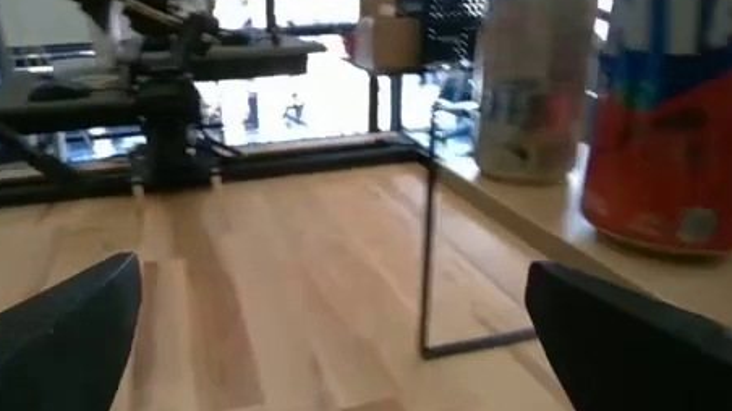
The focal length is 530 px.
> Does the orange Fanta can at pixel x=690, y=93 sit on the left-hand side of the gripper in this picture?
no
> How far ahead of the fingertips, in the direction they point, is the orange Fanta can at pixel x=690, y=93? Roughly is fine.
3 inches
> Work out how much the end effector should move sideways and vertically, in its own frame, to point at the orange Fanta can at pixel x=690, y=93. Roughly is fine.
right: 5 inches, up: 1 inch
